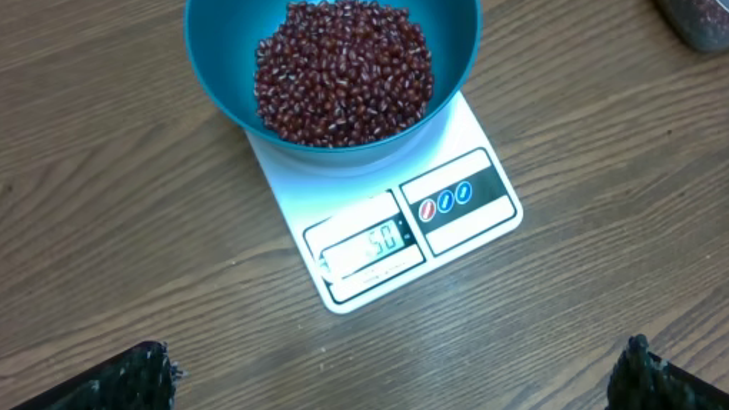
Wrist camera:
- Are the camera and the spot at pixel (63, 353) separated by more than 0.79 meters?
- no
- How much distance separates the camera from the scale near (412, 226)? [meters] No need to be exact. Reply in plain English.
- That's 0.32 meters.
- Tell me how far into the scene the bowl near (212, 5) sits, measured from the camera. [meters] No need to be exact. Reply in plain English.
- I'd say 0.28 meters.
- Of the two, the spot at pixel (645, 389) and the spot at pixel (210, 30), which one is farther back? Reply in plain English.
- The spot at pixel (210, 30) sits farther back.
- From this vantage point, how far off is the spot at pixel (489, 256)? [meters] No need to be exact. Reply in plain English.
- Roughly 0.33 meters from the viewpoint.
